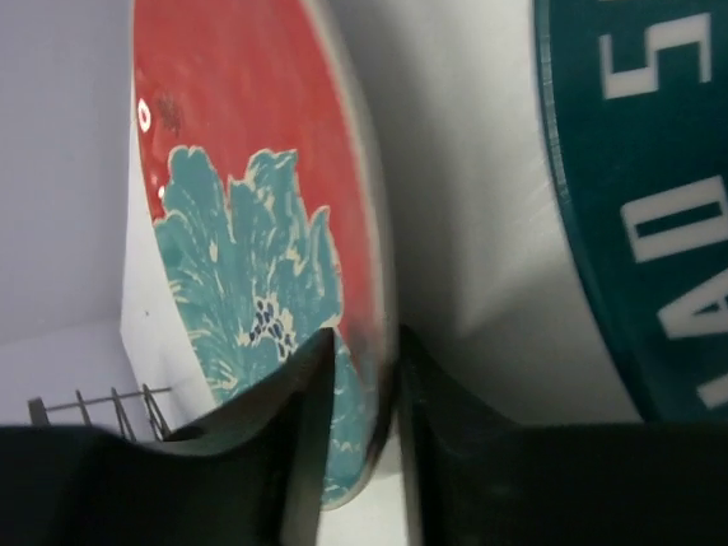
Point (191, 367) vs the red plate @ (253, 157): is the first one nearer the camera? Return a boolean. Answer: false
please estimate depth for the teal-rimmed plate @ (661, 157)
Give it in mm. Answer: That's 70 mm.
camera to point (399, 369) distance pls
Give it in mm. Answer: The depth is 137 mm.
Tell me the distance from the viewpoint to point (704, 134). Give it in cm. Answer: 6.8 cm.
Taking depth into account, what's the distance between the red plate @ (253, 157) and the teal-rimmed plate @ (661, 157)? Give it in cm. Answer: ~14.7 cm
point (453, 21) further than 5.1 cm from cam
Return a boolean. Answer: true
